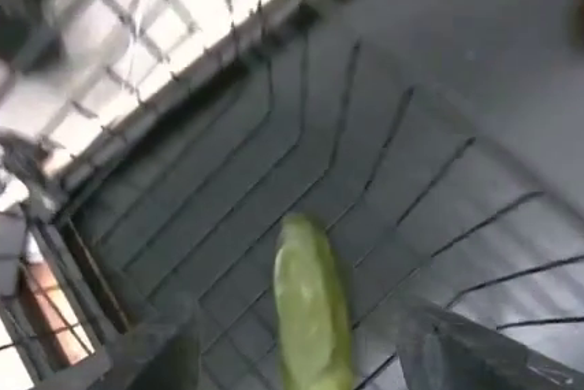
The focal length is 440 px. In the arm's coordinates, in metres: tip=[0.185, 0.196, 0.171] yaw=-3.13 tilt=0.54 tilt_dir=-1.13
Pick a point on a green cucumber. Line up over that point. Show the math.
Green cucumber: at (312, 319)
Spot straight below the gripper: (342, 301)
Offset right in the image ≈ -0.016 m
Offset up in the image ≈ -0.010 m
Image right, in the arm's axes = (cos(yaw), sin(yaw)) = (cos(-3.13), sin(-3.13)) = (-1.000, -0.012)
Image up, in the arm's axes = (-sin(yaw), cos(yaw)) = (0.012, -1.000)
Move = offset right * image right + offset up * image up = -0.016 * (-1.000, -0.012) + (-0.010) * (0.012, -1.000) = (0.016, 0.010) m
New position = tip + move = (0.185, 0.196) + (0.016, 0.010) = (0.201, 0.206) m
Length of the move = sqrt(0.016^2 + 0.010^2) = 0.019 m
Lined up before the move (within 0.02 m)? 0.019 < 0.02, so yes
